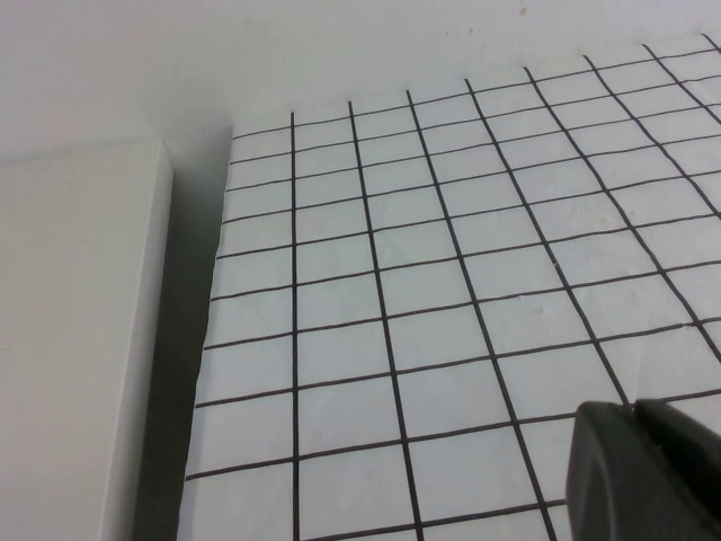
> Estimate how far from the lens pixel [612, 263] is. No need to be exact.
37 cm
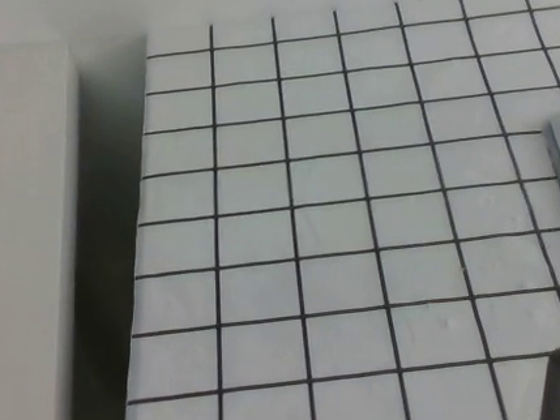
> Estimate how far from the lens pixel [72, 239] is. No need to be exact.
54 cm
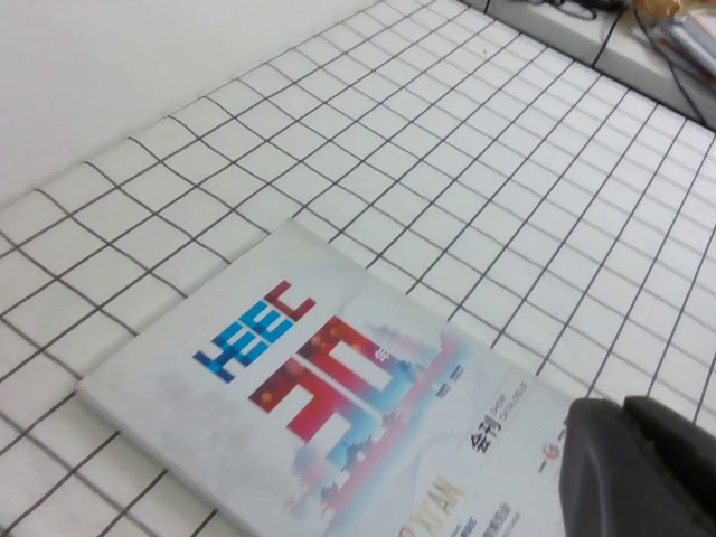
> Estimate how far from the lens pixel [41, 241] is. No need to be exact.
54 cm
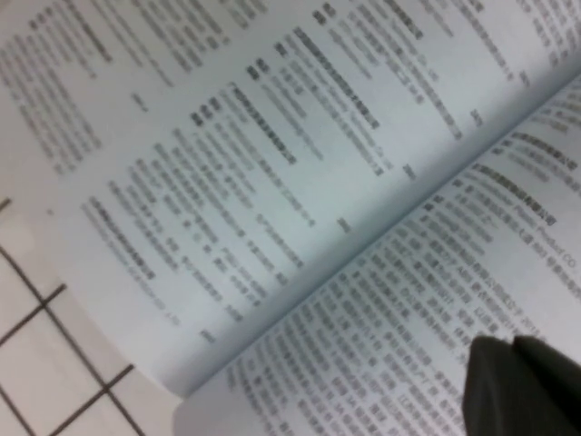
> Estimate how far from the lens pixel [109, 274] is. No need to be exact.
26 cm
